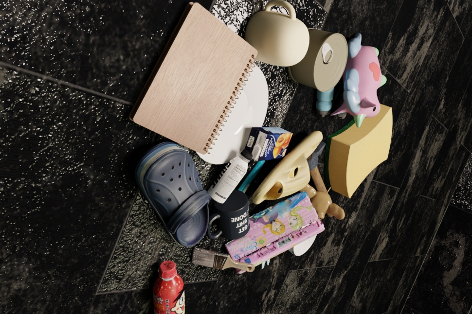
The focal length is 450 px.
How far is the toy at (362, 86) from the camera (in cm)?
109.9
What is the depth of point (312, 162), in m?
1.234
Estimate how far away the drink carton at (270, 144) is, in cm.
95.2
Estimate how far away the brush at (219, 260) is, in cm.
96.2
